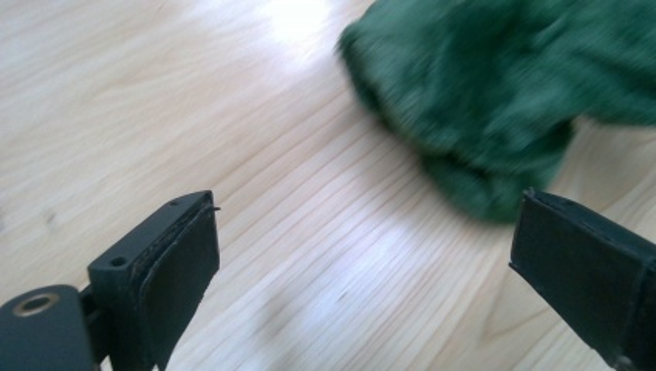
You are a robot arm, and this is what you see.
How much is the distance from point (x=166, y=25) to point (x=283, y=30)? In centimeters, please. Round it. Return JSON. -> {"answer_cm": 8}
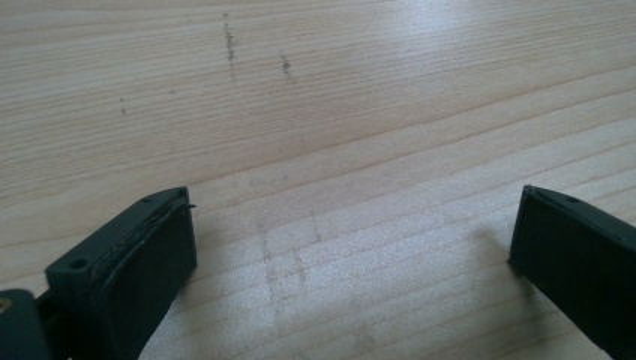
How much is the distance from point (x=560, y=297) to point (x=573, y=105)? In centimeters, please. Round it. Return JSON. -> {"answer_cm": 8}
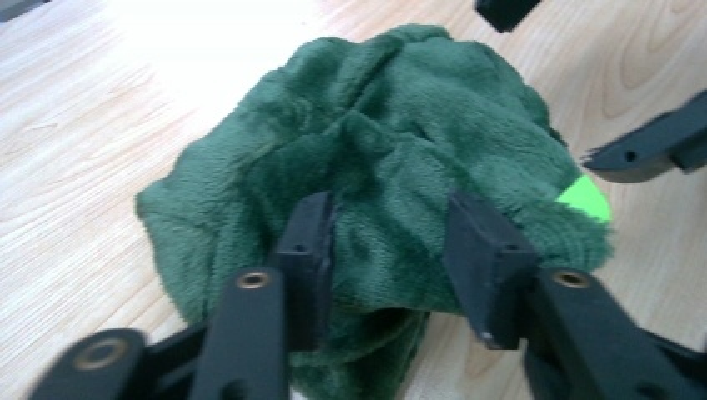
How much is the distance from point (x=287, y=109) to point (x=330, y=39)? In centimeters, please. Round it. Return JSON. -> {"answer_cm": 5}
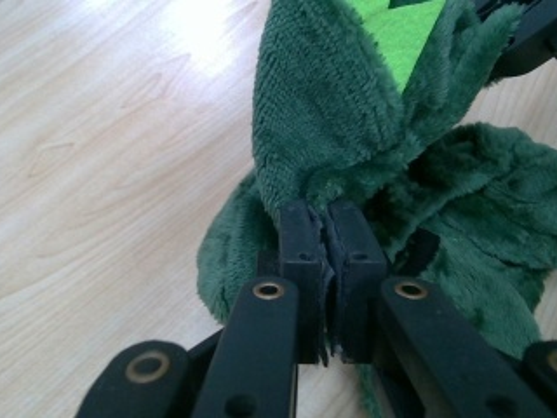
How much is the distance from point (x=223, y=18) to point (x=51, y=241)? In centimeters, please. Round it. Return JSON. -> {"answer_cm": 20}
